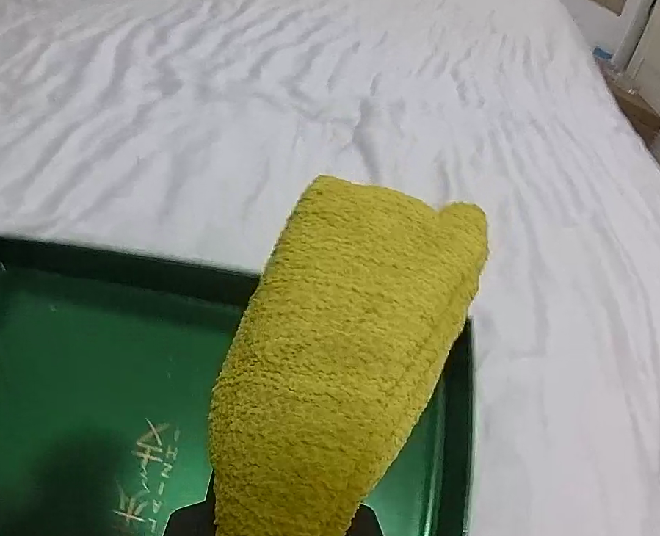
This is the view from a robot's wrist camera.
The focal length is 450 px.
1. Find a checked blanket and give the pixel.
I can't find the checked blanket in this picture.
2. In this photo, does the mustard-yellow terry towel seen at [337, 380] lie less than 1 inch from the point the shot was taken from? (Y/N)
N
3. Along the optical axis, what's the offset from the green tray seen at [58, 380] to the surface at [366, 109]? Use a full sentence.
In this image, the surface at [366, 109] is behind the green tray seen at [58, 380] by roughly 9.0 inches.
